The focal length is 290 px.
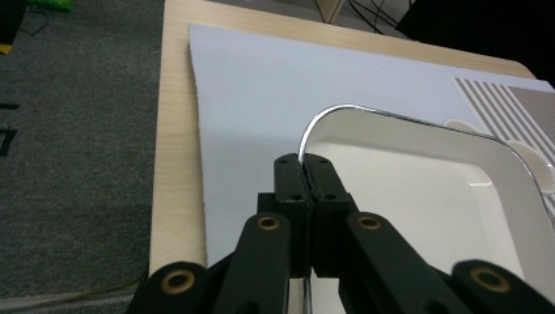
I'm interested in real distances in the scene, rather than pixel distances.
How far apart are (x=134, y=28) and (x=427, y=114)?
1296mm

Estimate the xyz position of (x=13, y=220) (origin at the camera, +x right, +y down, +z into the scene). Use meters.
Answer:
(-0.688, 0.165, 0.736)

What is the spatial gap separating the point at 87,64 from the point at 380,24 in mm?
1820

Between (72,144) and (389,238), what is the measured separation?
106.3cm

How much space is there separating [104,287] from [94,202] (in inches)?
9.49

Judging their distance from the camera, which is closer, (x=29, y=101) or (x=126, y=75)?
(x=29, y=101)

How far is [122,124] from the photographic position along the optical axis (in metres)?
0.976

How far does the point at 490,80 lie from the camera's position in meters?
0.523

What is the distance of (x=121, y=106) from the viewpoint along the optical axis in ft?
3.324

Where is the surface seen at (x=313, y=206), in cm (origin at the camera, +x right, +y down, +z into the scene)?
(1.0, 1.4, 8.3)

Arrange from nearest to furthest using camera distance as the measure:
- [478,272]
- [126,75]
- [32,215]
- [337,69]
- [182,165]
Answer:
[478,272] < [182,165] < [337,69] < [32,215] < [126,75]

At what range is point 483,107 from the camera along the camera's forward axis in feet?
1.519

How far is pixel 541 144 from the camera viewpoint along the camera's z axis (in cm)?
45.4

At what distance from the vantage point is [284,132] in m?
0.306

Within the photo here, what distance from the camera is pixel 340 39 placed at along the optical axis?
0.481 metres

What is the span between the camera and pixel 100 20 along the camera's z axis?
1.208m

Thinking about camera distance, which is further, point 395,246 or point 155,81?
point 155,81
